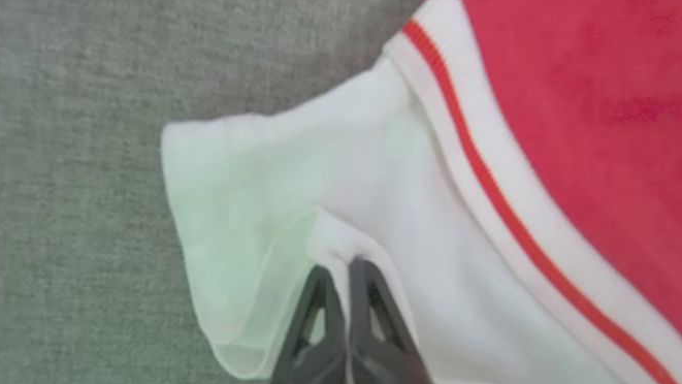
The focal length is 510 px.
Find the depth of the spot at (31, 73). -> 96 millimeters
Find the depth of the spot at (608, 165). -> 128 millimeters
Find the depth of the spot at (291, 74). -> 105 millimeters
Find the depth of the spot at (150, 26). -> 98 millimeters
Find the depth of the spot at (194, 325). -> 112 millimeters
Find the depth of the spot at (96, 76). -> 98 millimeters
